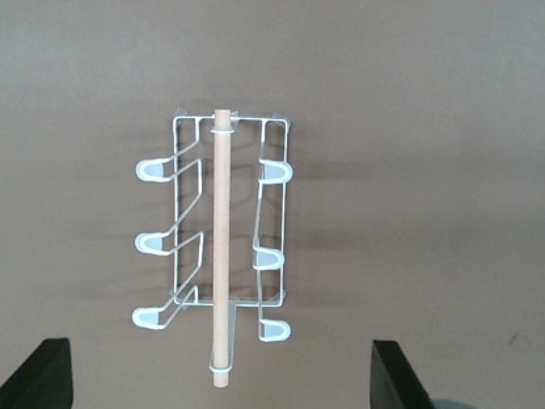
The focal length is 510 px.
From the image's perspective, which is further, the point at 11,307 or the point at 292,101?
the point at 11,307

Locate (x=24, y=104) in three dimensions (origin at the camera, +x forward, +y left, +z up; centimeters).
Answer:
(58.2, 29.4, 11.9)

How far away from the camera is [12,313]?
63.5cm

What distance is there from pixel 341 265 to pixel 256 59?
269mm

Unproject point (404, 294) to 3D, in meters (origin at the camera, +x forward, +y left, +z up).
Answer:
(0.646, -0.164, -0.111)

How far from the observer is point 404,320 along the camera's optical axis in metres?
0.653

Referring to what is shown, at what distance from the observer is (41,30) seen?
56.6cm

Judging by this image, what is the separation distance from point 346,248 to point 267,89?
0.215 m

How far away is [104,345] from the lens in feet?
2.126

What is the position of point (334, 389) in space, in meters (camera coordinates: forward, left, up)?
(0.671, -0.080, -0.239)

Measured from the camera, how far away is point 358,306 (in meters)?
0.647

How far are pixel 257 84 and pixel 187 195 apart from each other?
15.6 centimetres

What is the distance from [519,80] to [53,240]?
591 mm

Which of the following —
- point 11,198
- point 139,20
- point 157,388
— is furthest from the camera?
point 157,388

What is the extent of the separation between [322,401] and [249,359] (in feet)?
0.367

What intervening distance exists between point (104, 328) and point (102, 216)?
0.145 meters

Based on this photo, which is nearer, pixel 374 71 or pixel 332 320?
pixel 374 71

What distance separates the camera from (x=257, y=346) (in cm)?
65.5

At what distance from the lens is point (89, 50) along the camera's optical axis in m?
0.573

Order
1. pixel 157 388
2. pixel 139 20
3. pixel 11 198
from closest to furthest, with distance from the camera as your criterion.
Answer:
pixel 139 20 → pixel 11 198 → pixel 157 388

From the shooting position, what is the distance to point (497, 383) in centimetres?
67.6

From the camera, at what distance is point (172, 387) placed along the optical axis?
0.663 meters

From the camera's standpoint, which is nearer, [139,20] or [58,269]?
[139,20]
